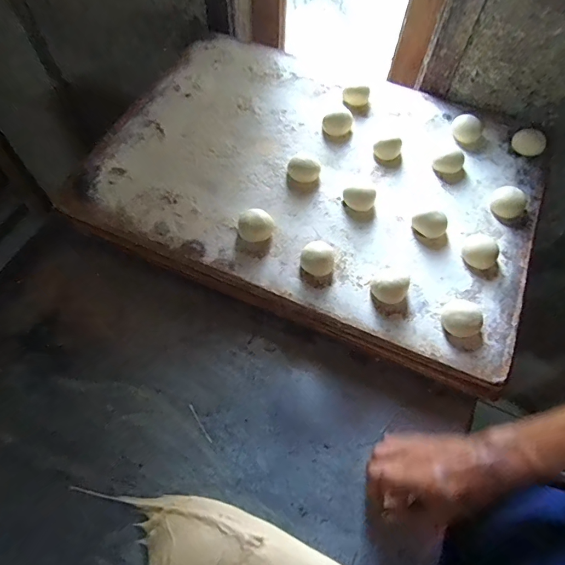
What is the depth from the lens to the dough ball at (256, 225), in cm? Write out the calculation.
Opposite edges: (236, 226), (275, 226)
Physical size across the view ~ 4.8 cm
Size in pixels = 275 - 236 = 39 px
Focal length ~ 410 px
Depth = focal length * physical size / size in pixels = 410 * 4.8 / 39 = 50.5 cm
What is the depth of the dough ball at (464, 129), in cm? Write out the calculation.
Opposite edges: (451, 129), (482, 129)
Physical size across the view ~ 4.5 cm
Size in pixels = 482 - 451 = 31 px
Depth = focal length * physical size / size in pixels = 410 * 4.5 / 31 = 59.5 cm
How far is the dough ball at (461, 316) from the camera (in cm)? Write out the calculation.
Opposite edges: (440, 318), (483, 318)
Physical size across the view ~ 4.8 cm
Size in pixels = 483 - 440 = 43 px
Depth = focal length * physical size / size in pixels = 410 * 4.8 / 43 = 45.8 cm
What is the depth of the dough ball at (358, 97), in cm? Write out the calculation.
Opposite edges: (342, 96), (369, 96)
Physical size across the view ~ 4.1 cm
Size in pixels = 369 - 342 = 27 px
Depth = focal length * physical size / size in pixels = 410 * 4.1 / 27 = 62.3 cm
